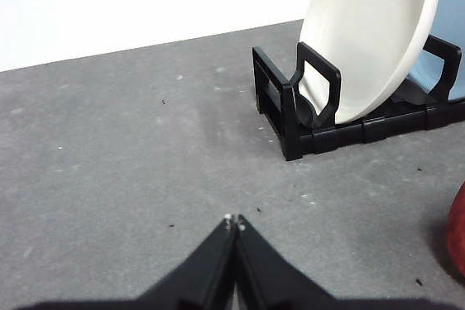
The gap between the jaw tips and the blue plate @ (464, 15) is about 412 mm.
